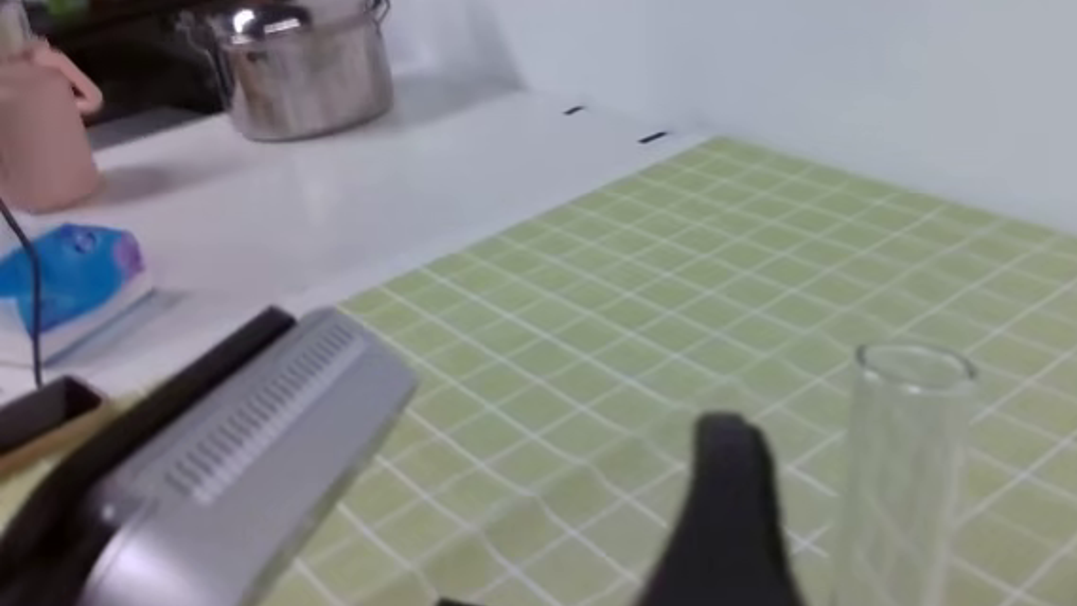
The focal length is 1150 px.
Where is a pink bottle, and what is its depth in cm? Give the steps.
Location: (48, 167)
Endpoints: (51, 48), (51, 211)
Apparent size = 211 - 48 = 163 px
True size ≈ 17.5 cm
Depth = focal length * true size / apparent size = 1150 * 17.5 / 163 = 123.5 cm
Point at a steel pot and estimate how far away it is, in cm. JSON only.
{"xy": [296, 52], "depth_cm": 132.9}
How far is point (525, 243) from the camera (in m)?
0.96
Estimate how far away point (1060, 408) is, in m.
0.67
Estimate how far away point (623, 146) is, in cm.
119.6
